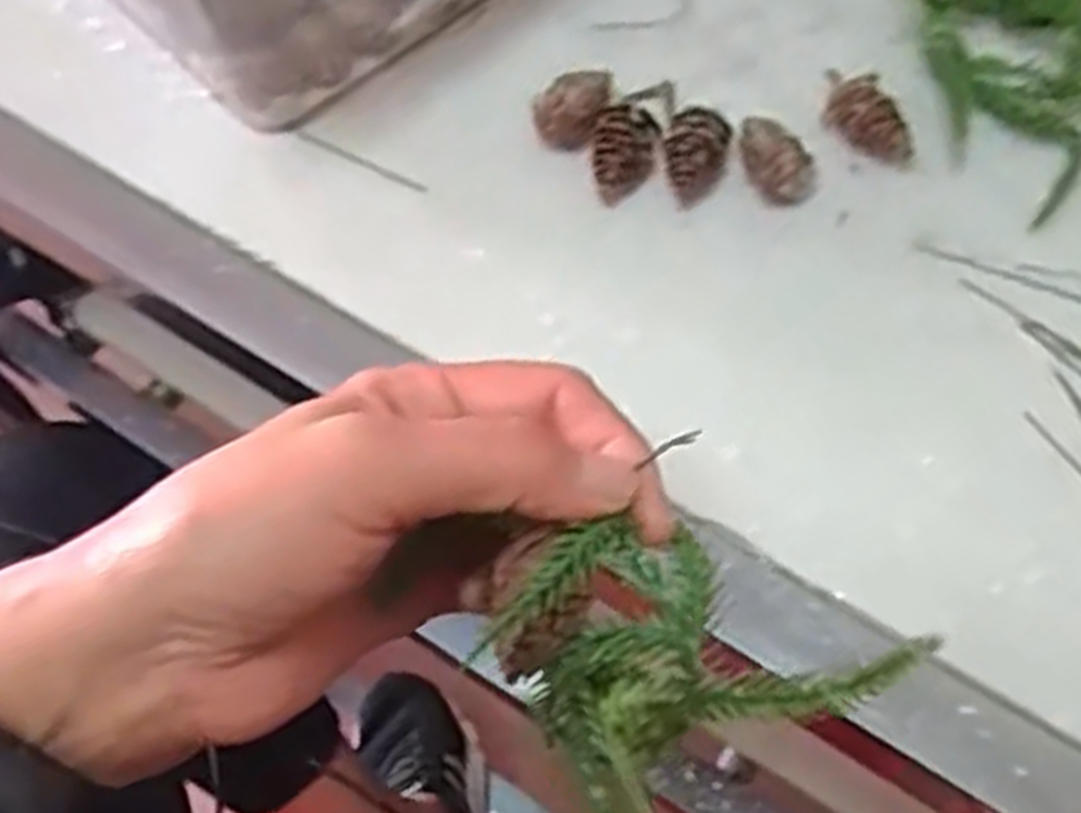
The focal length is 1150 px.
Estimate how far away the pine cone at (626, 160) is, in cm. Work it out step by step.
Edges: (633, 103), (609, 206)
Physical size ≈ 3.8 cm
Size in pixels = √((633 - 609)² + (206 - 103)²) = 106 px
Distance from the camera = focal length × physical size / size in pixels = 1150 × 3.8 / 106 = 41.2 cm
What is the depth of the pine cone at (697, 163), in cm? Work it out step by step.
Edges: (706, 107), (682, 207)
Physical size ≈ 3.7 cm
Size in pixels = √((706 - 682)² + (207 - 107)²) = 103 px
Distance from the camera = focal length × physical size / size in pixels = 1150 × 3.7 / 103 = 41.3 cm
